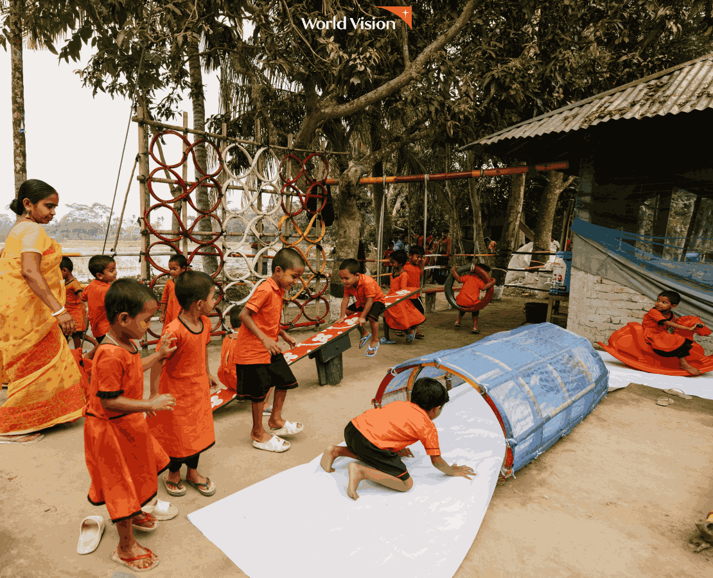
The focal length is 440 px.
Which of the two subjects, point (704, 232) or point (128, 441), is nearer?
point (128, 441)

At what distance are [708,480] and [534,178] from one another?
55.6 feet

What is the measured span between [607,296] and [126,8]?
7011 mm

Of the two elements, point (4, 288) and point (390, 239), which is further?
point (390, 239)

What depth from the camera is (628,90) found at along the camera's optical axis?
623cm

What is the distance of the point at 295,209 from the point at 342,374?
344cm

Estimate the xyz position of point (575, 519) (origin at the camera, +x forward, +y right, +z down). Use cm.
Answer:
(270, 134, 141)

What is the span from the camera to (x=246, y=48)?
25.9 ft

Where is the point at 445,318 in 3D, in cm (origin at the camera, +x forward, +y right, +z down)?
(955, 193, 63)

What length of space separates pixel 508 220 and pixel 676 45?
5.23m

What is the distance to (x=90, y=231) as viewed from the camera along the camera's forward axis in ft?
116

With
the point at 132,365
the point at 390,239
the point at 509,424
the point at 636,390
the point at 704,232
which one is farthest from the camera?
the point at 390,239

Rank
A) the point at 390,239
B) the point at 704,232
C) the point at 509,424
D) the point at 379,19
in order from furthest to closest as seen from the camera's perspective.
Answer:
the point at 390,239 → the point at 379,19 → the point at 704,232 → the point at 509,424

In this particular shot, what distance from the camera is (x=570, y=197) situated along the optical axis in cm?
1725

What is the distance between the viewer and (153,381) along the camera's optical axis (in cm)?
252

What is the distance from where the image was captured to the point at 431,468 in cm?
314

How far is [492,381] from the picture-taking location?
3094 millimetres

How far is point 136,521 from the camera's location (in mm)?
2445

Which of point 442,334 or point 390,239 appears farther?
point 390,239

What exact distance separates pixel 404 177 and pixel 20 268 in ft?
20.2

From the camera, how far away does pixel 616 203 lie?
653 centimetres

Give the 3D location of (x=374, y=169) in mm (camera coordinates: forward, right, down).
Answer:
(13586, 565, -3675)

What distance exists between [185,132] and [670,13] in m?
8.01
